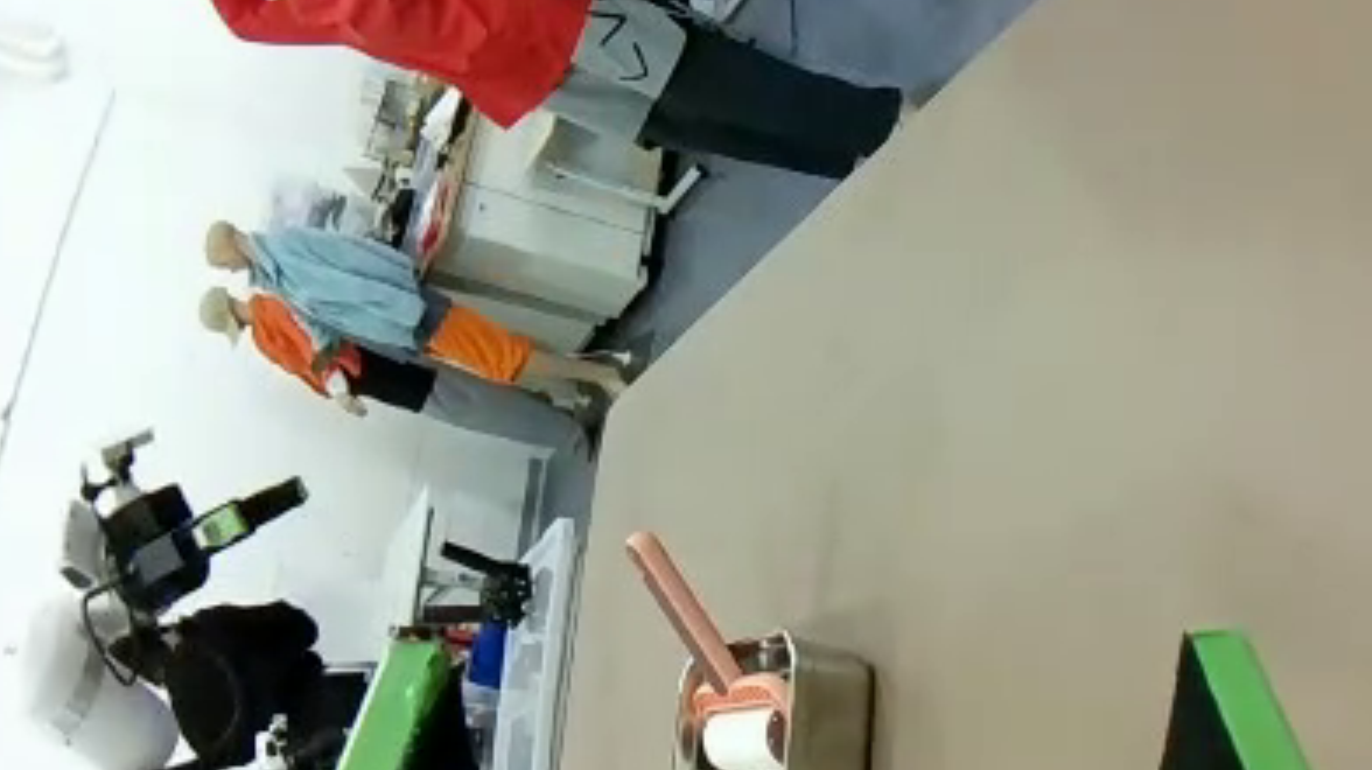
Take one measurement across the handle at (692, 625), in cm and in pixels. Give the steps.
Physical span ≈ 11.0 cm
Endpoints: (638, 532), (730, 688)
Span in the image = √((730 − 638)² + (688 − 532)²) = 181 px
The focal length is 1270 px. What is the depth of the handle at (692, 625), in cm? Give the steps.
Distance = focal length × physical span / span in the image = 1270 × 11.0 / 181 = 77.2 cm
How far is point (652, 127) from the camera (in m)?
2.610
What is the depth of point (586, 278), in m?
3.967
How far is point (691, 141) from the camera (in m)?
2.653
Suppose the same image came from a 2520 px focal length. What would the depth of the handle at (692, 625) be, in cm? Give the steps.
Distance = focal length × physical span / span in the image = 2520 × 11.0 / 181 = 153.1 cm
